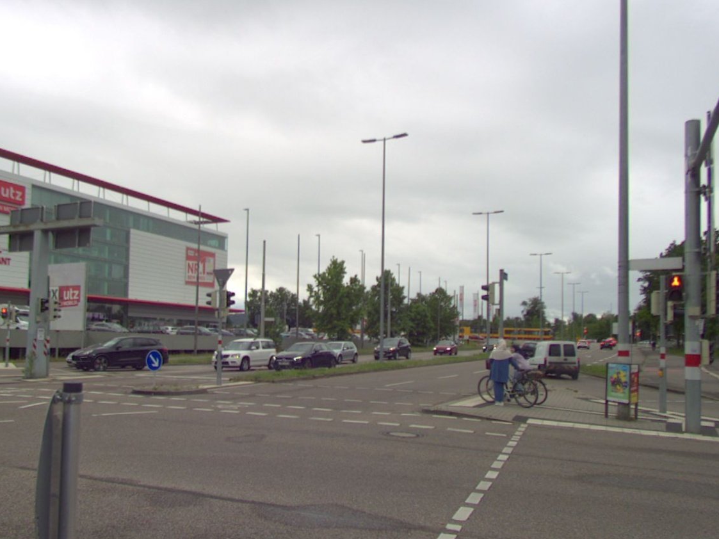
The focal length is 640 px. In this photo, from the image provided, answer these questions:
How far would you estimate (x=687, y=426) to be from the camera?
1496 centimetres

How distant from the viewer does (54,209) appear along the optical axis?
24070mm

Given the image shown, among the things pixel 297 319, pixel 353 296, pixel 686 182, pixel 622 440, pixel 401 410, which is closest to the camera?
pixel 622 440

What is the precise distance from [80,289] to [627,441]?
34257 millimetres

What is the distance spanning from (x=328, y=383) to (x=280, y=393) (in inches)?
177

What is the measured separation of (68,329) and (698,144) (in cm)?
3526

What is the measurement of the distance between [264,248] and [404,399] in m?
38.8

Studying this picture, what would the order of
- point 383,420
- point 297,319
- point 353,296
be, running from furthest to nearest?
point 353,296
point 297,319
point 383,420

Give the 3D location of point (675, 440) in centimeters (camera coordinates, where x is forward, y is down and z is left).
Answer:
(1273, 311, -580)

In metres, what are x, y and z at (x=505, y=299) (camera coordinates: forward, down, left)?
(18.01, 0.82, -3.85)

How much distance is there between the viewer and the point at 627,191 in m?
15.9

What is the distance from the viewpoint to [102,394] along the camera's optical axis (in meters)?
17.5

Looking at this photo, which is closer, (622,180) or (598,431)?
(598,431)

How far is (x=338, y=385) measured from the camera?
2298 cm

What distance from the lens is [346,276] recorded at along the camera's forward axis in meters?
73.2

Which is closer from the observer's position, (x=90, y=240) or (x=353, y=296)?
(x=90, y=240)

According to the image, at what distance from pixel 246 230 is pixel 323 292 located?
12.4 metres

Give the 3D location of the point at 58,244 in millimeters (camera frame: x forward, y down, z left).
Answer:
(23676, -1008, 11745)

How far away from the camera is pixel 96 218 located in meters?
22.5

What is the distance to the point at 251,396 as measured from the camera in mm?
18453

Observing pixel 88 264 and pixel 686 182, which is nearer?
pixel 686 182

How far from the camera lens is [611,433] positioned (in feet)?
42.9

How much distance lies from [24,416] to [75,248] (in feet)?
43.1
